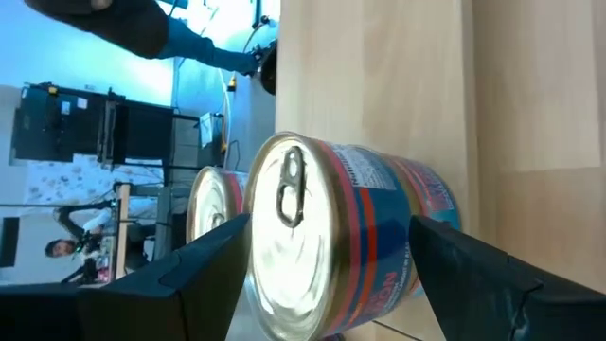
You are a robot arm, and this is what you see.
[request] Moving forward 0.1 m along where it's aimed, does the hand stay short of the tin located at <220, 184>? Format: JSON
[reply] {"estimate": false}
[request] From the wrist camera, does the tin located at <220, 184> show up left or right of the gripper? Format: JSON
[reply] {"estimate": "left"}
